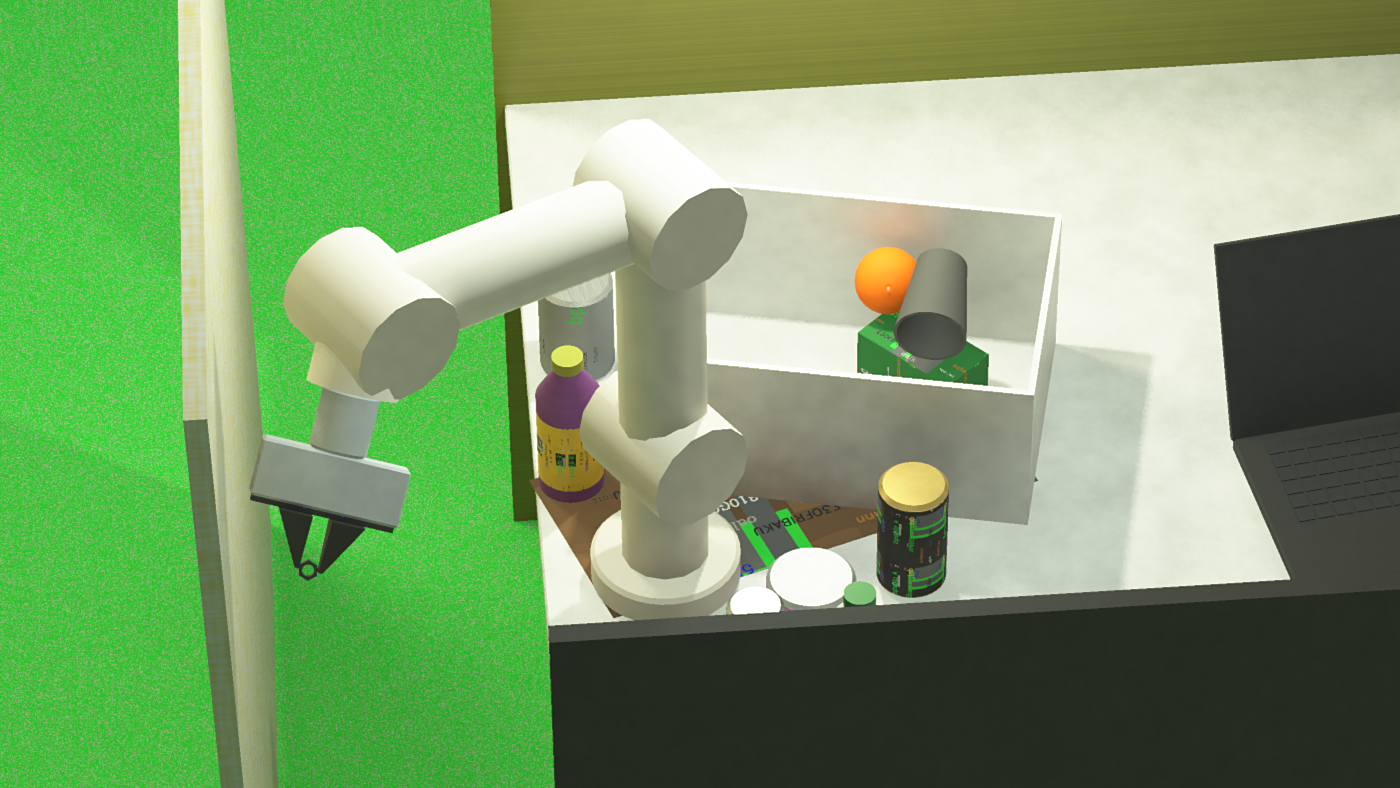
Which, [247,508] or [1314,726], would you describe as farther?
[247,508]

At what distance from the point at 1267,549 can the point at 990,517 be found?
10.43 inches

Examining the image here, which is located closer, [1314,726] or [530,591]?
[1314,726]

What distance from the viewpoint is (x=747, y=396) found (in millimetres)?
4973

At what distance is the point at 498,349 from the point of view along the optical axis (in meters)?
6.12

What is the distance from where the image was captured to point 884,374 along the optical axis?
5.12m

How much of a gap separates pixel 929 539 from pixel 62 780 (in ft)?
3.87

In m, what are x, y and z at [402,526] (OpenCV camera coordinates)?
(-0.333, 0.149, 5.905)

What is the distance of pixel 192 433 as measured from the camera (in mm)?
4350

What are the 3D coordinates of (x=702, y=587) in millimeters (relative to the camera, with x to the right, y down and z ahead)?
(2, 181, 4925)

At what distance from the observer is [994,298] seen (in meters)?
5.18

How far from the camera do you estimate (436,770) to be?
5633 mm

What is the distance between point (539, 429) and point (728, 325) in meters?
0.30

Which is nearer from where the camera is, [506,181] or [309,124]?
[506,181]

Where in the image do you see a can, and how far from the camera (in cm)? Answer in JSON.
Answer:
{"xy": [810, 578], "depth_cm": 493.3}

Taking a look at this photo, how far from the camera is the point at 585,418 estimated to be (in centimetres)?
486.5

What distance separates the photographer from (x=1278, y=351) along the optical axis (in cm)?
508.5

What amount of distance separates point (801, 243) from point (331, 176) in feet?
4.25
